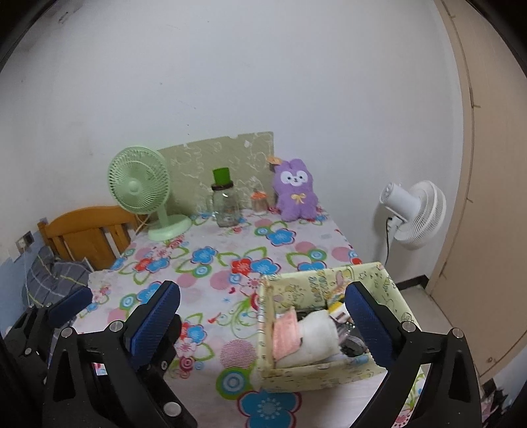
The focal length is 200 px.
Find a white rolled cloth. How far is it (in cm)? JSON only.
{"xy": [318, 339], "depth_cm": 21.1}
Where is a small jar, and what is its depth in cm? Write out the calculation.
Position in the image: (260, 201)
Edge pixels: (257, 190), (261, 214)
Span in the image = sqrt((261 - 257)^2 + (214 - 190)^2) = 24 px
Physical span: about 8.8 cm
Distance from the camera = focal length * physical span / span in the image = 200 * 8.8 / 24 = 73.3 cm
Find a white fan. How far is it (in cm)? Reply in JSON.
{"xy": [415, 214], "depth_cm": 60.2}
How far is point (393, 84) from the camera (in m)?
0.550
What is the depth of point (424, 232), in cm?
53.9
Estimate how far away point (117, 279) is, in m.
0.449
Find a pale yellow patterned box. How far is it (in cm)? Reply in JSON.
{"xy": [329, 326], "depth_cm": 22.0}
